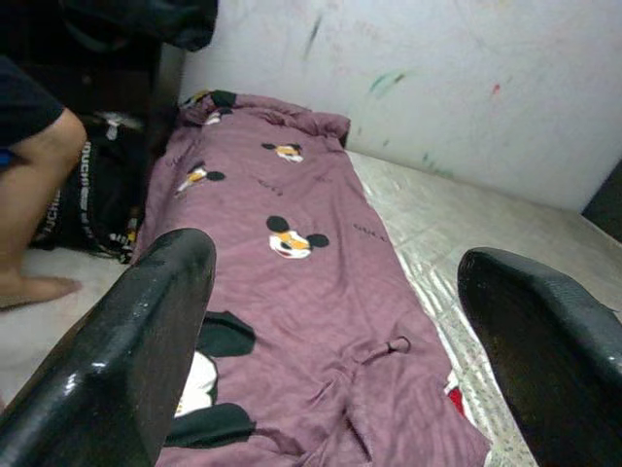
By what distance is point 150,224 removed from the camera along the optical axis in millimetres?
1174

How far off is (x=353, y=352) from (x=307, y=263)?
22.2 centimetres

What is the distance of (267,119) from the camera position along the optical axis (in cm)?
137.8

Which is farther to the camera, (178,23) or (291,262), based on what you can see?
(178,23)

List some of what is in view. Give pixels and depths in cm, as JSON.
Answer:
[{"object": "dark bag", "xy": [91, 190], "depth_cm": 111.6}]

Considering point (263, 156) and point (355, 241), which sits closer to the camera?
point (355, 241)

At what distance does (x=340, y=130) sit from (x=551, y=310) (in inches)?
55.39

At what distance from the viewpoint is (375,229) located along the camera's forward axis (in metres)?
0.98

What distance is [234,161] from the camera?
1.05 m

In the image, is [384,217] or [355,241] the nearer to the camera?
[355,241]

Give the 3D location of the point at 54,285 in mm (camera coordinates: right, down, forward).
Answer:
(-672, 135, 1023)

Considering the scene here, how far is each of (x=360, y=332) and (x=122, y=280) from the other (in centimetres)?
59.3

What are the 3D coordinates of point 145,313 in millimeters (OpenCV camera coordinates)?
(-27, 13, 63)

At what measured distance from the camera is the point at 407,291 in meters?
0.78

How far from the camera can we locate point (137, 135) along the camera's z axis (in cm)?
112.4

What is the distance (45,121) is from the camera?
2.669ft

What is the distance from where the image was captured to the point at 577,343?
0.197 ft

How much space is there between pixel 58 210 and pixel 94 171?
0.471 ft
